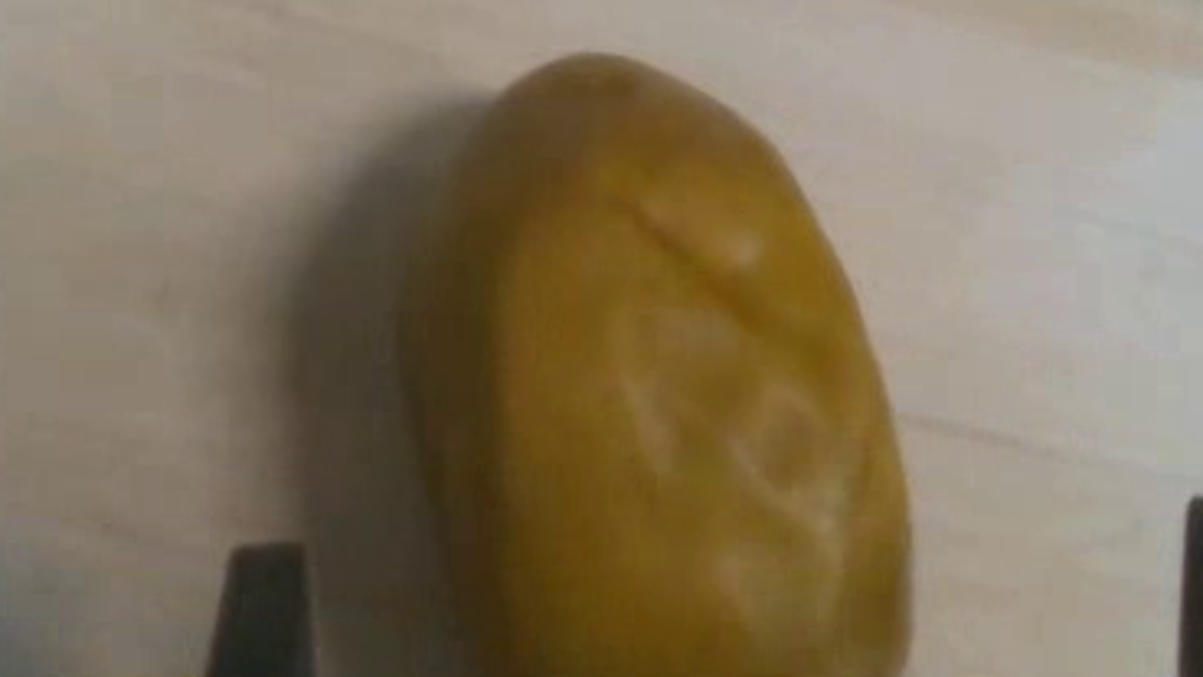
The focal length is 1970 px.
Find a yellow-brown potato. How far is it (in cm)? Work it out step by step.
Location: (668, 433)
Endpoints: (432, 508), (884, 391)
Apparent size = sqrt((884 - 432)**2 + (508 - 391)**2) = 467 px
Actual size ~ 4.9 cm
Distance from the camera = focal length * actual size / apparent size = 1970 * 4.9 / 467 = 20.7 cm
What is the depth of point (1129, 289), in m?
0.27
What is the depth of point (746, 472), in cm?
19.5
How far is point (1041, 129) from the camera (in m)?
0.27
